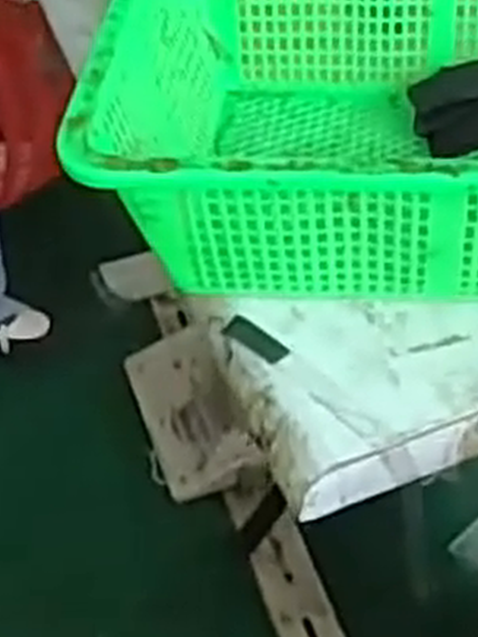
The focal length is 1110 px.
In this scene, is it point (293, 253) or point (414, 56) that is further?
point (414, 56)

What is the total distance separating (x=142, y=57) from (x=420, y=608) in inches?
39.66

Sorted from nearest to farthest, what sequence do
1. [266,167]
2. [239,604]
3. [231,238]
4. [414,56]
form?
[266,167] < [231,238] < [414,56] < [239,604]

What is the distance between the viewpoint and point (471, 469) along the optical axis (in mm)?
1463

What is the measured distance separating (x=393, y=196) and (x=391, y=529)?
102.8cm

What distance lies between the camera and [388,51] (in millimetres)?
773

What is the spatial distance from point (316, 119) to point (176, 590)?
31.46 inches

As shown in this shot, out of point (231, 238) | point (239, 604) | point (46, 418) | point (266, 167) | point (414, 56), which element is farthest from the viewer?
point (46, 418)

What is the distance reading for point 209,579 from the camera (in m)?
1.392

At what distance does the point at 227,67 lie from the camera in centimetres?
78.8

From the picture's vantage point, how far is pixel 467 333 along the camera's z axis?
0.621 meters

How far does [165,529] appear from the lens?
1.446 m

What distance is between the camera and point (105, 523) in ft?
4.841

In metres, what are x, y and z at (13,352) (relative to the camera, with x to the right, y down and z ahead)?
(-0.322, 0.049, 1.663)

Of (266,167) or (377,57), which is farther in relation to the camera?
(377,57)

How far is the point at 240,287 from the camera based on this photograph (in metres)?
0.646

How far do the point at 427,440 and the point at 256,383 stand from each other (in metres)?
0.102

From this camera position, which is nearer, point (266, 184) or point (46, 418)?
point (266, 184)

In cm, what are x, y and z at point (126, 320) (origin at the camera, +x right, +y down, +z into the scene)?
(-16.1, 0.2, 164.3)

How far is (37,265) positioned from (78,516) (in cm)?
39.2

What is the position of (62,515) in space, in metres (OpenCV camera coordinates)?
(-0.226, 0.254, 1.489)

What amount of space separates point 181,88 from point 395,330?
0.229 meters

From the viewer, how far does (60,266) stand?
166.8 cm
